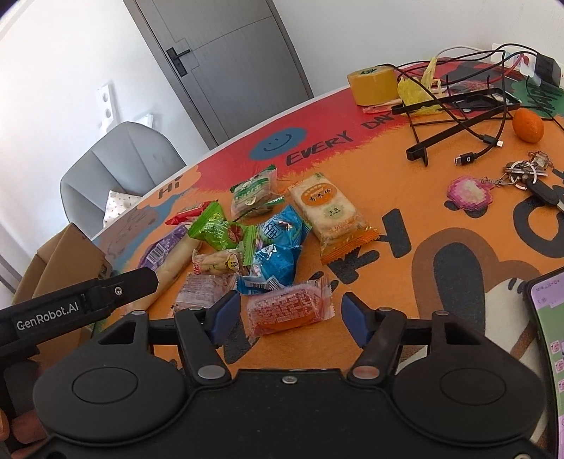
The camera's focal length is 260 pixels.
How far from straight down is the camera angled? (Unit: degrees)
50
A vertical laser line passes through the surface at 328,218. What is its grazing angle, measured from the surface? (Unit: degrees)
88
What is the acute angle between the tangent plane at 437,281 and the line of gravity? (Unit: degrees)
90
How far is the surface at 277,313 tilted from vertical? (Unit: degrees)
35
